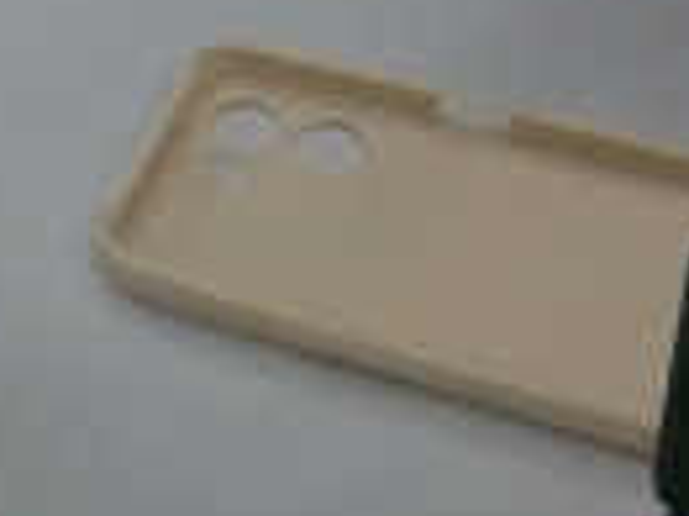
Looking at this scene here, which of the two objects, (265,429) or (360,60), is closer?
(265,429)

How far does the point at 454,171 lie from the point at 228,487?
10.2 centimetres

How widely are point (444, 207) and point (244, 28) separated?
8.2 cm

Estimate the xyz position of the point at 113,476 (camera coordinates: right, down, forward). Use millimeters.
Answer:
(-45, 42, 219)

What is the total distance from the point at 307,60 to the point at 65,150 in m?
0.067

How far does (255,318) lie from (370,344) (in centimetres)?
2.4

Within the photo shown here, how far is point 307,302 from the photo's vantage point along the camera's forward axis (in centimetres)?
25.2

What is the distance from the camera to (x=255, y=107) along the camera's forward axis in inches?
11.53

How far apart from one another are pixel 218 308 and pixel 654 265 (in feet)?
0.320

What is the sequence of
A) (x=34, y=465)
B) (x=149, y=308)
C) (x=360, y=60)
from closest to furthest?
1. (x=34, y=465)
2. (x=149, y=308)
3. (x=360, y=60)

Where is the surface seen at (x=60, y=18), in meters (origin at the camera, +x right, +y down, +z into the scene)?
(-0.079, -0.067, 0.311)

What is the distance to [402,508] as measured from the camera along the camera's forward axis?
8.85 inches

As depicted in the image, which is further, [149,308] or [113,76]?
[113,76]

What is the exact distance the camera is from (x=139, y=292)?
9.77 inches

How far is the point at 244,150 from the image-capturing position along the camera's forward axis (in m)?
0.282

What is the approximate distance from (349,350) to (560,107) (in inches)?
3.92

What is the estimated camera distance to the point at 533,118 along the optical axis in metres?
0.294

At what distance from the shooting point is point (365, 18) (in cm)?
32.4

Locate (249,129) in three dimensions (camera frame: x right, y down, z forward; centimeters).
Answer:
(-2.4, -3.2, 28.8)

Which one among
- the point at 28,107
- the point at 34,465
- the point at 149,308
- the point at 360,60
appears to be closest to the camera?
the point at 34,465

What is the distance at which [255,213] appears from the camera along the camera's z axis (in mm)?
269

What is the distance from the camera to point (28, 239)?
0.256m

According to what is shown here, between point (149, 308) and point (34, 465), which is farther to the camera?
point (149, 308)
